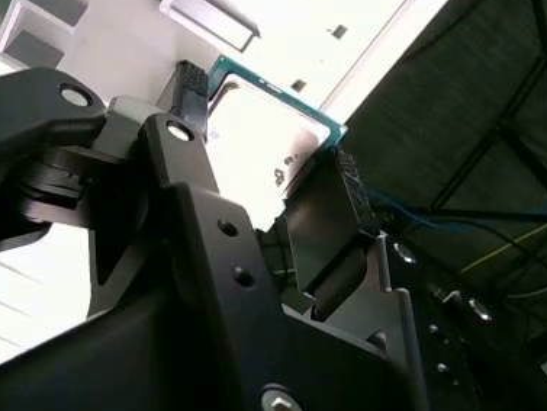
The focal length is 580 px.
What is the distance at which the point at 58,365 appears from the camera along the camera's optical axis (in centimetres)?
6.4

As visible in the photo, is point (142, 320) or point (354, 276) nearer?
point (142, 320)

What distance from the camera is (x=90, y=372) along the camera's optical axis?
65mm

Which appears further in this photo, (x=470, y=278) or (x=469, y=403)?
(x=470, y=278)

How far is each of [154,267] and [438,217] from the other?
4.325 feet

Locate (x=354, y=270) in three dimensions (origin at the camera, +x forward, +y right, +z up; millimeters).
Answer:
(130, 18, -15)

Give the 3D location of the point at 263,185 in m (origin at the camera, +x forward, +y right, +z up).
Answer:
(0.165, -0.003, 0.006)

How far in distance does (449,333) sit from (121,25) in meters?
0.28

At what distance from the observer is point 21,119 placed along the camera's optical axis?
9.3cm

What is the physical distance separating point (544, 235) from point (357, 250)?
4.994ft

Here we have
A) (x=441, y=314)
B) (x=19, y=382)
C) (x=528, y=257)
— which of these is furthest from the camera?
(x=528, y=257)

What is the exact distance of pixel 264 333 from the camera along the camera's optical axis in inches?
3.01

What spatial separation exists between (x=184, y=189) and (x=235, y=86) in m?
0.07

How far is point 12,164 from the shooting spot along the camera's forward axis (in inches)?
3.67

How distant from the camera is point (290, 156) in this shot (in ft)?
0.54

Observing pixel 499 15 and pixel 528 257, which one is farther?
pixel 528 257

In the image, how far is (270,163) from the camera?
0.16 metres

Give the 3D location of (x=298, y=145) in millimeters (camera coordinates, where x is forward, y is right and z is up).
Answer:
(164, 7, 16)

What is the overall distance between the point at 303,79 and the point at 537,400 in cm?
28.4

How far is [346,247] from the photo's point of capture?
5.36 inches

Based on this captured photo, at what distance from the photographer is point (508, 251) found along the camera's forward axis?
1523 mm

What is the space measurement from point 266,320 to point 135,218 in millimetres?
40

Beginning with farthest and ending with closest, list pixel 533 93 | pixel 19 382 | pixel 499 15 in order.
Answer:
1. pixel 533 93
2. pixel 499 15
3. pixel 19 382
